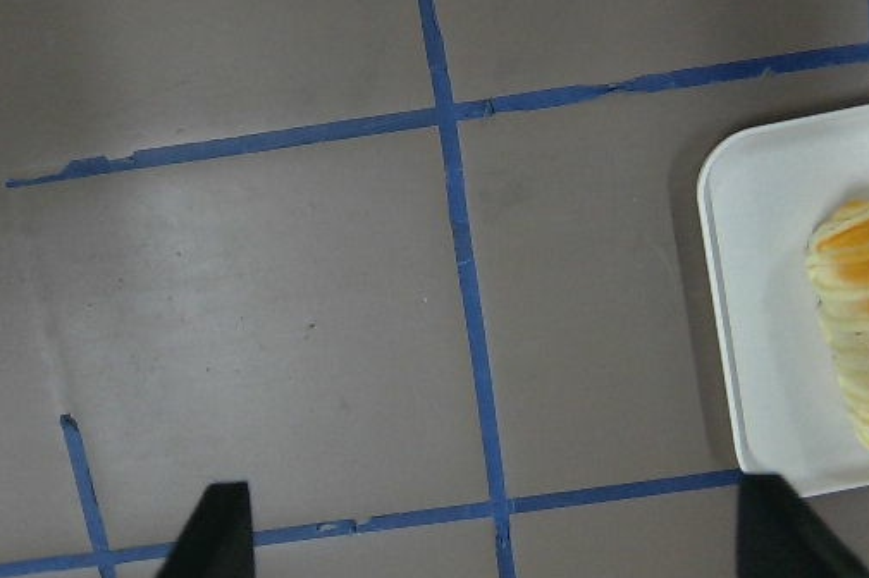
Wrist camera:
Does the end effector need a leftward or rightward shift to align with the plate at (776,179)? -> Right.
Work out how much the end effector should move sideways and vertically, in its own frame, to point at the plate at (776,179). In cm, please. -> 17.9 centimetres right, then 4.1 centimetres up.
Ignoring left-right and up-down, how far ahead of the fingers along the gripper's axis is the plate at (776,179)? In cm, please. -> 29.0 centimetres.
